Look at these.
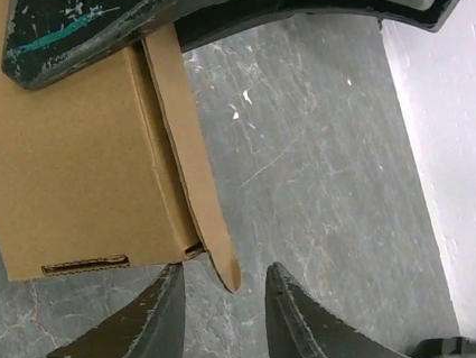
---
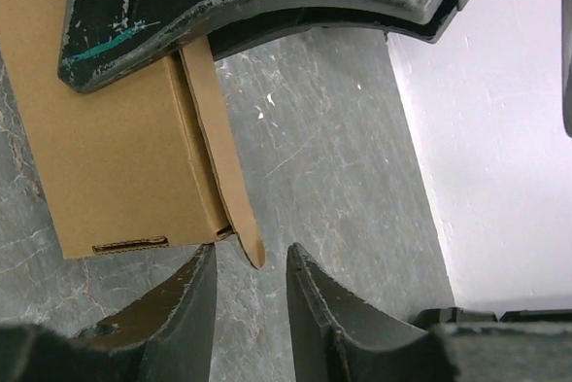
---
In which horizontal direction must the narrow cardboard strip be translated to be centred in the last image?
right
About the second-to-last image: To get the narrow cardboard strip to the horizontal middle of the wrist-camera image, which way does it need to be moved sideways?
right
